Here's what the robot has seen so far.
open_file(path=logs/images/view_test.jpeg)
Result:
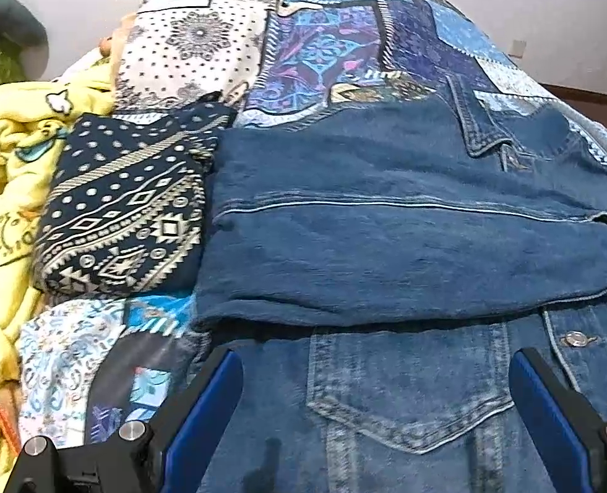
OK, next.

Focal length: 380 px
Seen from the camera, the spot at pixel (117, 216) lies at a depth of 31.8 cm.
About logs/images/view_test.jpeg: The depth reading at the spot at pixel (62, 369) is 25.3 cm.
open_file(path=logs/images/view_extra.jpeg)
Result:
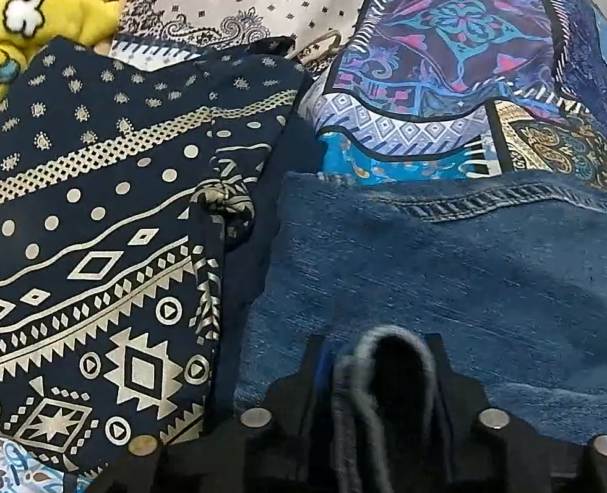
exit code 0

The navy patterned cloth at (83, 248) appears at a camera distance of 15.5 cm.
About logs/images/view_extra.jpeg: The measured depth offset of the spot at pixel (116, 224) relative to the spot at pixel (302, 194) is 2.5 cm.
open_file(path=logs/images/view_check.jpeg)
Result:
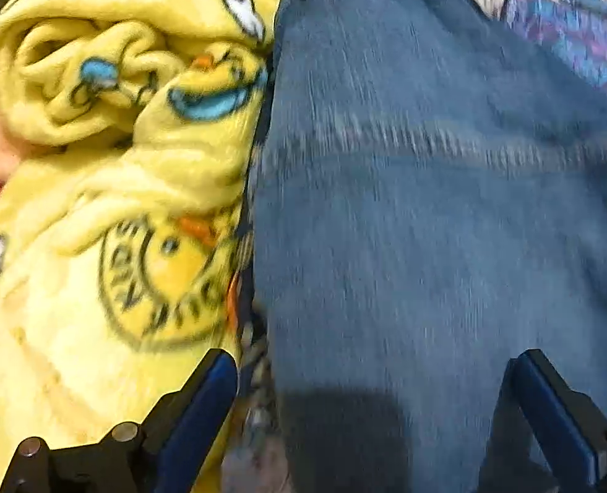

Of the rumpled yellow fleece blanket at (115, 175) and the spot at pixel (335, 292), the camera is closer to the spot at pixel (335, 292).
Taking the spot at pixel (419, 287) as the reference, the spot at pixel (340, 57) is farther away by 2.8 cm.
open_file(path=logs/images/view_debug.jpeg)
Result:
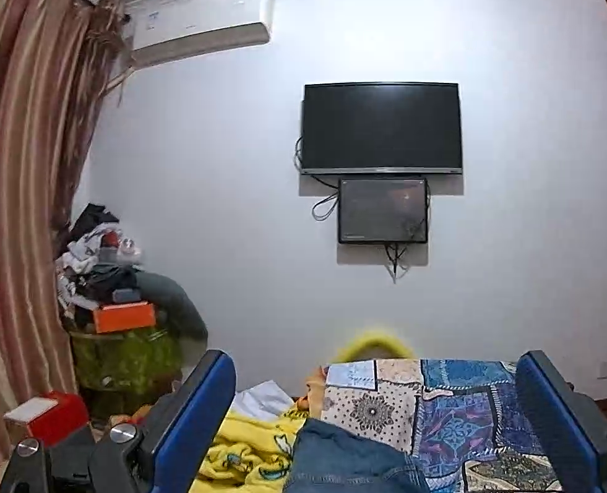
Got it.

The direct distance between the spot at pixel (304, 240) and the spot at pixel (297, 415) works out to 101.3 cm.
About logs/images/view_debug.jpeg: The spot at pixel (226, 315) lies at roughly 182.6 cm from the camera.
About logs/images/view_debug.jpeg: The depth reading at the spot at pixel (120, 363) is 144.2 cm.
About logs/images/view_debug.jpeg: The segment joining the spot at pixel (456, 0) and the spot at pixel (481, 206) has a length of 112.2 cm.
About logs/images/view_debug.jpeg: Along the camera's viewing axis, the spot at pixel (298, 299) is 175.9 cm out.
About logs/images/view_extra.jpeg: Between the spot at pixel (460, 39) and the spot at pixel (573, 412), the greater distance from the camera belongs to the spot at pixel (460, 39).
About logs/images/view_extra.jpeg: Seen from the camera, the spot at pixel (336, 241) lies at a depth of 13.3 cm.
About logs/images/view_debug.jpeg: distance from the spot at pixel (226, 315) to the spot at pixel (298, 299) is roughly 37.8 cm
